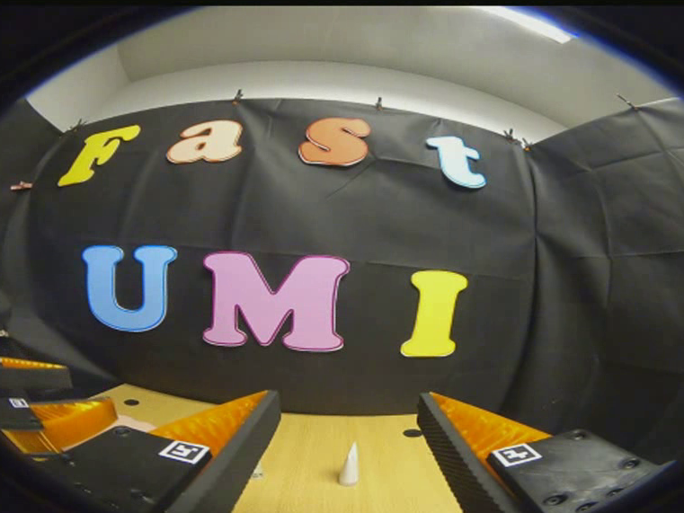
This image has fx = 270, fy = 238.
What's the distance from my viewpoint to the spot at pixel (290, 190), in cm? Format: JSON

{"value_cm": 65.9}

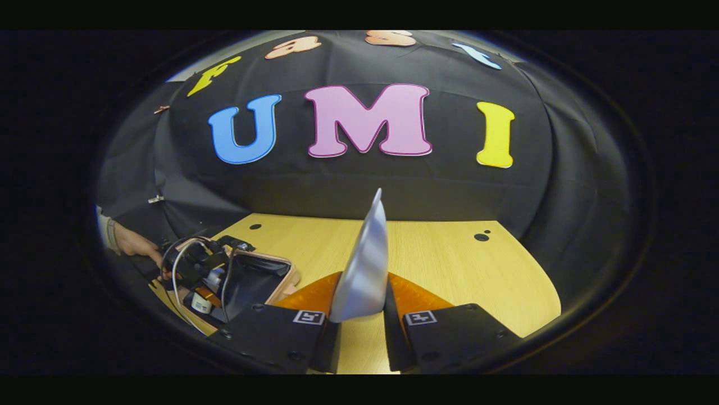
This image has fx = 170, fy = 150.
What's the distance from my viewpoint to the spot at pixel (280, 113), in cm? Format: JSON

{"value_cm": 40.1}

